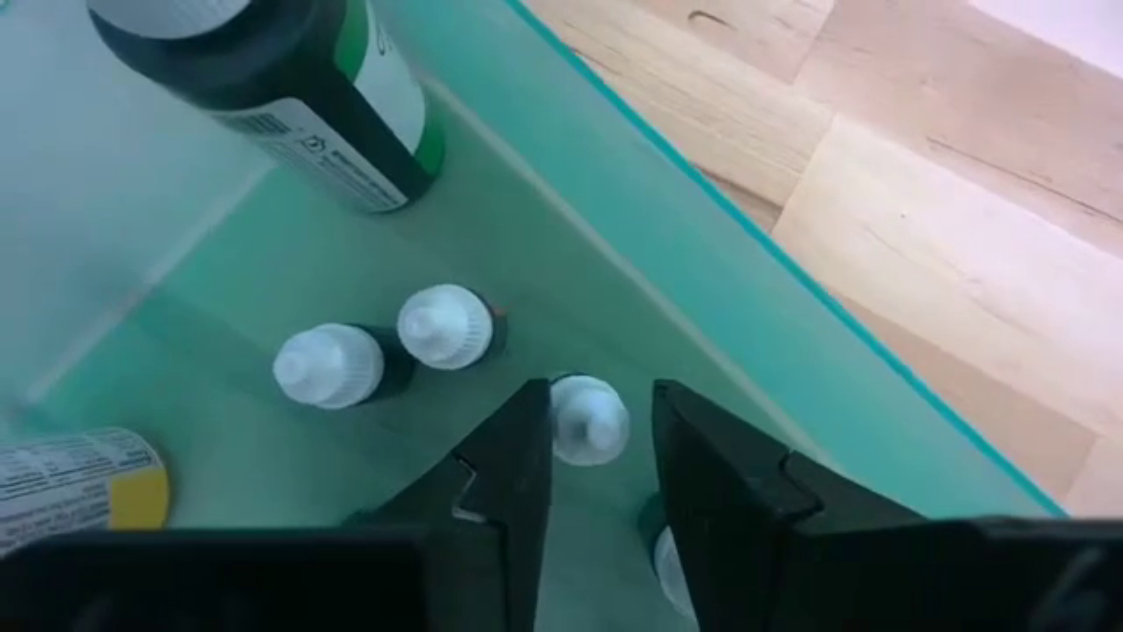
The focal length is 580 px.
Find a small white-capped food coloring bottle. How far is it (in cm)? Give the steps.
Location: (588, 418)
Edges: (589, 376), (589, 466)
Span in the image = 466 − 376 = 90 px
Real span ≈ 1.5 cm
Depth = focal length × real span / span in the image = 580 × 1.5 / 90 = 9.7 cm
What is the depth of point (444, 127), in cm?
15.6
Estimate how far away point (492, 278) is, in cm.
15.3
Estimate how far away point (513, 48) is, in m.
0.16
